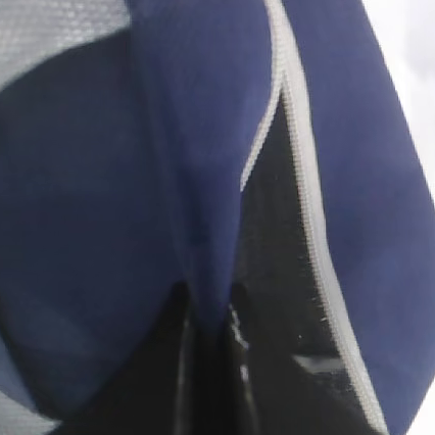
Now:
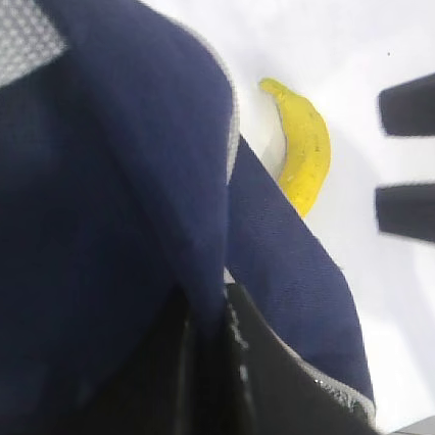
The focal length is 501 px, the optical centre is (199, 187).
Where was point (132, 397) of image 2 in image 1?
on the gripper
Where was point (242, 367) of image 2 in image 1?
on the gripper
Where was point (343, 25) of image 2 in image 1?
[414, 60]
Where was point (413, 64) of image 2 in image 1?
out of view
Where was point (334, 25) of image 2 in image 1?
[405, 58]
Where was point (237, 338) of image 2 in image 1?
on the gripper
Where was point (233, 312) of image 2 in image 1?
on the gripper
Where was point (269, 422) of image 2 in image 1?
on the gripper
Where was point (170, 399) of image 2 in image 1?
on the gripper
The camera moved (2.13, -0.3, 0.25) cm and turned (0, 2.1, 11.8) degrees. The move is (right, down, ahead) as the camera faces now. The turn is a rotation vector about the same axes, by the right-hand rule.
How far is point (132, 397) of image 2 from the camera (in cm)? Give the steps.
Match in image 1: it moves with the camera, so can't triangulate
Estimated depth: about 7.9 cm
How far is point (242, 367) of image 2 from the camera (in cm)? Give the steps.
Match in image 1: it moves with the camera, so can't triangulate
Estimated depth: about 8.7 cm
